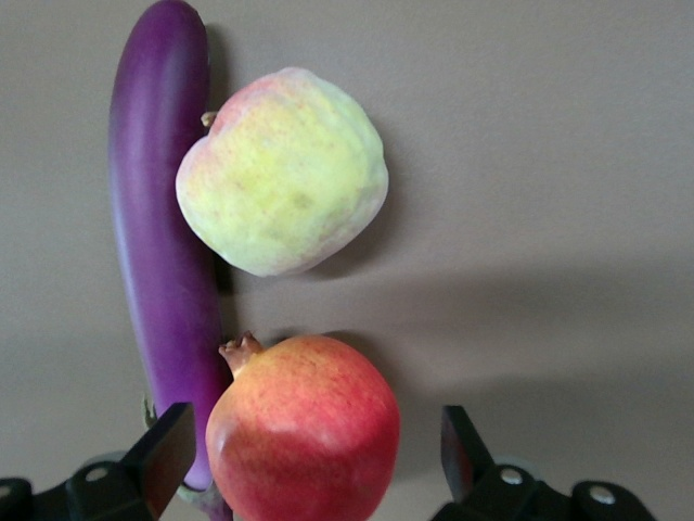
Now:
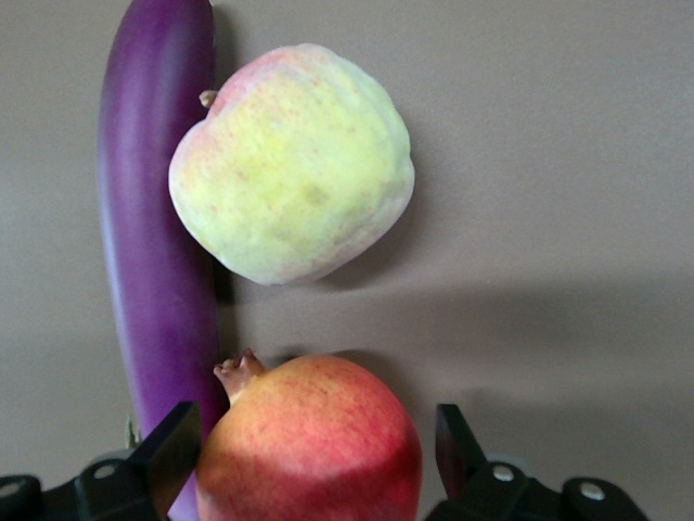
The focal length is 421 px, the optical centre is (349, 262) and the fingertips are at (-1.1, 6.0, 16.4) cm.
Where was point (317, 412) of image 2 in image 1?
[307, 380]
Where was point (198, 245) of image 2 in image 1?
[203, 244]
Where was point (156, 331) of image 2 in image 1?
[167, 319]
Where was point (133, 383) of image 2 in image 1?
[148, 365]
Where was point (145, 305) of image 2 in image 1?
[156, 297]
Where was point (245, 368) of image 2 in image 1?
[246, 347]
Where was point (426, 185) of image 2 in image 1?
[401, 184]
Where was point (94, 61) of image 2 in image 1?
[99, 74]
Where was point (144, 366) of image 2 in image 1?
[157, 350]
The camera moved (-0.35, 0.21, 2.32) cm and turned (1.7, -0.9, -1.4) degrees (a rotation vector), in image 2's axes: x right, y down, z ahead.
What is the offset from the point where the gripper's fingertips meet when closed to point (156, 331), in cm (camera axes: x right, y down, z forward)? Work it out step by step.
Same point in image 1: (167, 319)
Lens distortion: small
Corrected for the turn = (167, 319) rotated by (-1.7, 0.9, 1.4) degrees = (173, 327)
Disparity in x = 173 − 156 = 17 px
Pixels from centre = 173 − 349 = -176 px
Depth = (focal length × move right − pixels from centre × move ahead) ÷ disparity = (421 × (-0.35) − (-176) × 2.32) ÷ 17 = (-147.35 − (-408.32)) ÷ 17 = 260.97 ÷ 17 = 15.4 cm
Right of the camera = (x − centre x) × depth ÷ focal length = (156 − 349) × 15.4 ÷ 421 = -7.1 cm
Down from the camera = (y − centre y) × depth ÷ focal length = (331 − 262) × 15.4 ÷ 421 = 2.5 cm
From the fingertips = (right, down, depth) − fingertips = (-7.1, 2.5, 15.4) − (-1.1, 6.0, 16.4) = (-6.0, -3.5, -1.0) cm
Between the fingers? no
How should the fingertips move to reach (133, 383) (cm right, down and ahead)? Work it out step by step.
Same point in image 1: (148, 365)
Lens distortion: small
Corrected for the turn = (148, 365) rotated by (-1.7, 0.9, 1.4) degrees = (152, 373)
Disparity in x = 152 − 133 = 19 px
Pixels from centre = 152 − 349 = -197 px
Depth = (focal length × move right − pixels from centre × move ahead) ÷ disparity = (421 × (-0.35) − (-197) × 2.32) ÷ 19 = (-147.35 − (-457.04)) ÷ 19 = 309.69 ÷ 19 = 16.3 cm
Right of the camera = (x − centre x) × depth ÷ focal length = (133 − 349) × 16.3 ÷ 421 = -8.4 cm
Down from the camera = (y − centre y) × depth ÷ focal length = (383 − 262) × 16.3 ÷ 421 = 4.7 cm
From the fingertips = (right, down, depth) − fingertips = (-8.4, 4.7, 16.3) − (-1.1, 6.0, 16.4) = (-7.3, -1.3, -0.1) cm
Between the fingers? no
